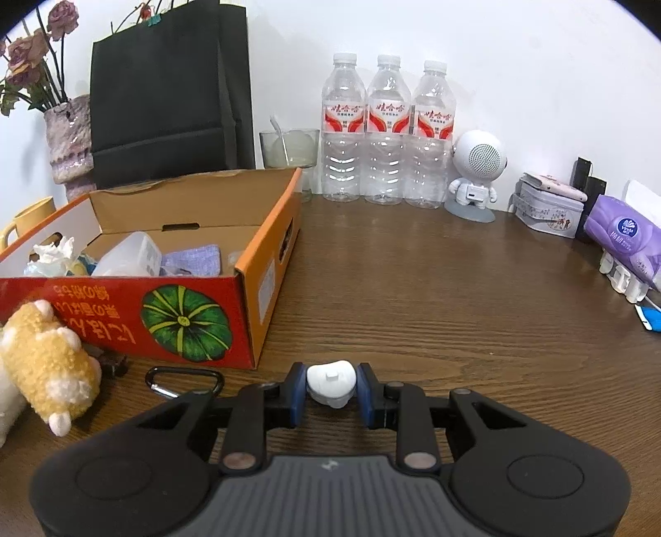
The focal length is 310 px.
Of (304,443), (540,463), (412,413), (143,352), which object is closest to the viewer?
(540,463)

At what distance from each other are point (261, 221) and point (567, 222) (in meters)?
0.465

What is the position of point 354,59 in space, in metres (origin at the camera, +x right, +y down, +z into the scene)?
(0.030, -0.326, 0.326)

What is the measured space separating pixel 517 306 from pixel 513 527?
0.824ft

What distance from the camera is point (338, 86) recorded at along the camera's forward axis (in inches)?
13.59

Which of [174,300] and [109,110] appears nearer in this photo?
[174,300]

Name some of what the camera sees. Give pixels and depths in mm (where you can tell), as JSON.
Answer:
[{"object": "metal carabiner", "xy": [184, 381], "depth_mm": 172}, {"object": "tan plush toy", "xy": [46, 359]}, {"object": "wooden desk", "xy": [433, 297], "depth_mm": 250}]

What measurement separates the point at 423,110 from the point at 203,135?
0.951ft

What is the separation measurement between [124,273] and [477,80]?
513 mm

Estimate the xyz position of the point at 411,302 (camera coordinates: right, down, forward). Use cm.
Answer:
(6.4, 0.4, 24.4)

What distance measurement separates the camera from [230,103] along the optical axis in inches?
12.95

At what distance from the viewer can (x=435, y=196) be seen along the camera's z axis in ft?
1.411

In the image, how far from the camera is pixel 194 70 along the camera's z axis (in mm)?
275

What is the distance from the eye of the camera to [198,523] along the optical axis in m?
0.036

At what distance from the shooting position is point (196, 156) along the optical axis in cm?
34.5

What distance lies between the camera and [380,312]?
9.16 inches

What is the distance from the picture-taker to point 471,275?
28.0 centimetres

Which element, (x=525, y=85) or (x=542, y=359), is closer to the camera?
(x=542, y=359)
